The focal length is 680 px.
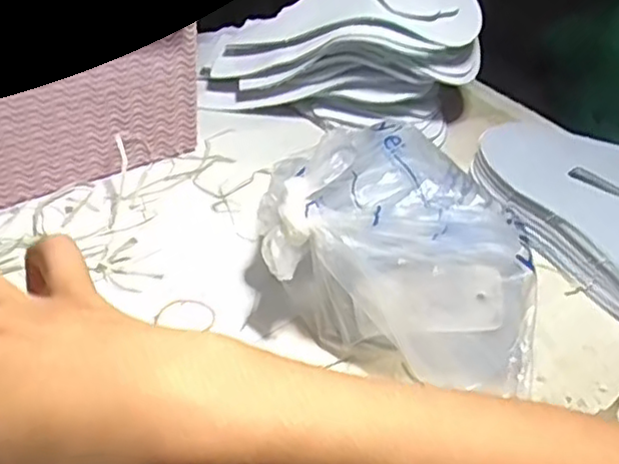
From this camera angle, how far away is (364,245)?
1.495 ft

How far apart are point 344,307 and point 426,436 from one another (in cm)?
24.4

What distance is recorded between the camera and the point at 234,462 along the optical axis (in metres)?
0.223

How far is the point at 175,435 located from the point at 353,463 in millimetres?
60

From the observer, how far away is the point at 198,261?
1.870 ft

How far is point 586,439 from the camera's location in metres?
0.257

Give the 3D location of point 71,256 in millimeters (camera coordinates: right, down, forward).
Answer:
(-102, 10, 294)

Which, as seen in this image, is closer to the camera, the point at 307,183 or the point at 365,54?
the point at 307,183

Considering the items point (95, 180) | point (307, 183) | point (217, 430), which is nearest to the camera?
point (217, 430)

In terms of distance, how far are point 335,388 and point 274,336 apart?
0.884 ft

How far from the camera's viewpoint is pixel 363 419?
240mm

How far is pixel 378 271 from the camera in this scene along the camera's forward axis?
17.94 inches

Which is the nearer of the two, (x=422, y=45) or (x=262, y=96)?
(x=422, y=45)

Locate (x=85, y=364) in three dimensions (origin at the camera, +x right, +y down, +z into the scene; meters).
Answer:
(-0.076, 0.045, 0.235)

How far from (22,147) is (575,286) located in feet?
1.613

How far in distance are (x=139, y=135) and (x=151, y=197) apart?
6.3cm

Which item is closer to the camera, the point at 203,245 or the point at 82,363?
the point at 82,363

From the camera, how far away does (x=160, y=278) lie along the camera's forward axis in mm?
551

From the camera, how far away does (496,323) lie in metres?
0.483

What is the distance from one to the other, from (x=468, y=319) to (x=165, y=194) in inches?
12.18

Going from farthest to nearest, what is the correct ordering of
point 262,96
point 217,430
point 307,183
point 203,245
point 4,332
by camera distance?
point 262,96 > point 203,245 > point 307,183 > point 4,332 > point 217,430

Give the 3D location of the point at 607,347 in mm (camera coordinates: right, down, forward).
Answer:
(239, 92, 545)

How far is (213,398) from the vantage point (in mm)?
227
